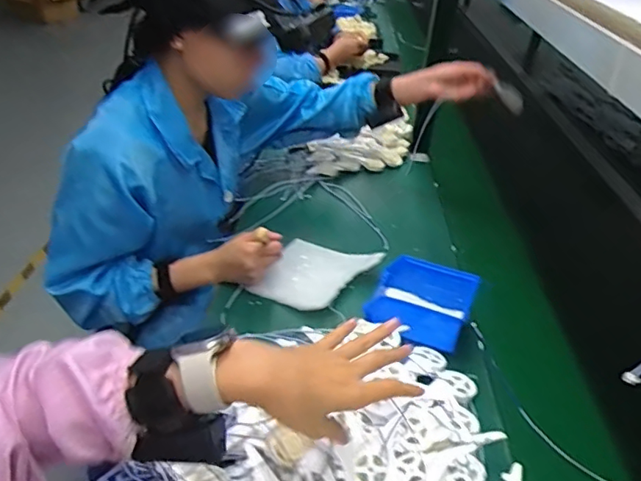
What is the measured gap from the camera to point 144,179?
74.8cm

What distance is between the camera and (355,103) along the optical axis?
1026 mm

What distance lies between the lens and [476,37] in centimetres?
123.2

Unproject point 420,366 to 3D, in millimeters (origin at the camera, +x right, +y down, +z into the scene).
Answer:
(127, 160, 686)

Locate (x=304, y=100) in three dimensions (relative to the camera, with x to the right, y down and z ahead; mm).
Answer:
(-30, -267, 1030)

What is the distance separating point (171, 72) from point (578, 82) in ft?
4.093

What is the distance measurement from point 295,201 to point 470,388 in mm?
517

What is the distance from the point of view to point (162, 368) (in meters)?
0.394

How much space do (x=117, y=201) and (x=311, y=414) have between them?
1.620ft

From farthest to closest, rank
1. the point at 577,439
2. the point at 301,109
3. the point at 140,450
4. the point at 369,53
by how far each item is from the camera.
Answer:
1. the point at 369,53
2. the point at 577,439
3. the point at 301,109
4. the point at 140,450

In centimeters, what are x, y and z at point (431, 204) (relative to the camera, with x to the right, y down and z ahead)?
(24.2, -7.9, 117.5)

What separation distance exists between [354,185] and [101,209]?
54.5 centimetres

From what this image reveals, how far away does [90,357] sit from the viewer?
39.5 cm

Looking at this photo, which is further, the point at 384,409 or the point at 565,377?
the point at 565,377

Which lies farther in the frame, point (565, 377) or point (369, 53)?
point (369, 53)

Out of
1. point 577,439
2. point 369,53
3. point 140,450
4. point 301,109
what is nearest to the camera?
point 140,450

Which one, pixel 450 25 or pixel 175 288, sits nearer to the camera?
pixel 175 288

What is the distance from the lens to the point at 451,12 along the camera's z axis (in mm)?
1117

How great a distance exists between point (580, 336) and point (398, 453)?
986mm

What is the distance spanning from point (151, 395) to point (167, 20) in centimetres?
54.1

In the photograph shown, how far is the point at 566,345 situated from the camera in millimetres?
1334

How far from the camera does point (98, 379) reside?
15.26 inches

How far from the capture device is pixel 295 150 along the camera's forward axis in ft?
3.880
